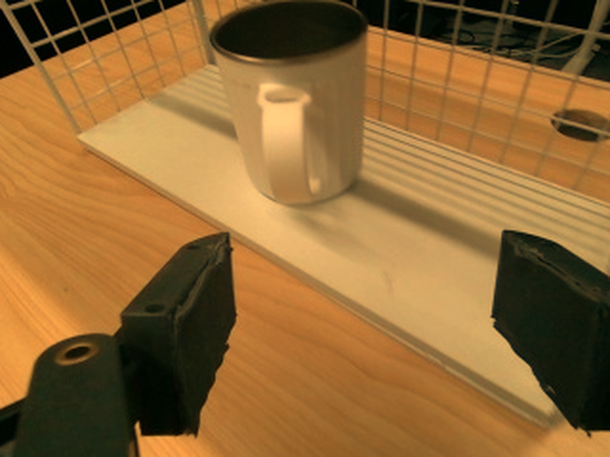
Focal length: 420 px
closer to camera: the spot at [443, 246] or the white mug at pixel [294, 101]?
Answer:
The white mug at pixel [294, 101]
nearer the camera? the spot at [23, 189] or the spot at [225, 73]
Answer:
The spot at [225, 73]
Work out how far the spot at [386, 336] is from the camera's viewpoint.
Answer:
225 millimeters
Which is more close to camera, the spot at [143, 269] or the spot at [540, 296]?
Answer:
The spot at [540, 296]
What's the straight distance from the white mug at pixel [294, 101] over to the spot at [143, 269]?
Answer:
151 millimeters
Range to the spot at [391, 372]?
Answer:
211 millimeters
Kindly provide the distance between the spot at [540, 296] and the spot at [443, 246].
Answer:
167 millimeters
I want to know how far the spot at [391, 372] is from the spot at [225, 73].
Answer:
179 millimeters
